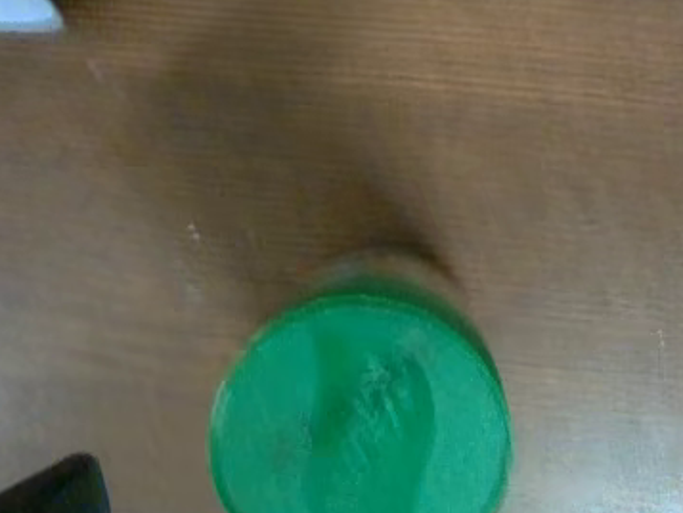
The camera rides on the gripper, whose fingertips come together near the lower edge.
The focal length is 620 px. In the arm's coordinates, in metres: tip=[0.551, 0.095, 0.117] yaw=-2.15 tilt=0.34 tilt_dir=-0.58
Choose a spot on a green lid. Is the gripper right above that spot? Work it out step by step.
Green lid: pixel (362, 412)
Spot straight below the gripper: (412, 421)
Gap right in the picture ≈ -0.010 m
Gap up in the picture ≈ 0.002 m
Picture right, in the arm's axes = (cos(yaw), sin(yaw)) = (cos(-2.15), sin(-2.15)) = (-0.547, -0.837)
Picture up, in the arm's axes = (-sin(yaw), cos(yaw)) = (0.837, -0.547)
Move = gap right * picture right + gap up * picture up = -0.010 * (-0.547, -0.837) + 0.002 * (0.837, -0.547) = (0.007, 0.007) m
Goal = tip + move = (0.551, 0.095) + (0.007, 0.007) = (0.558, 0.102) m
Length of the move = sqrt(0.007^2 + 0.007^2) = 0.010 m
Lined up (within 0.02 m)? 0.010 < 0.02, so yes
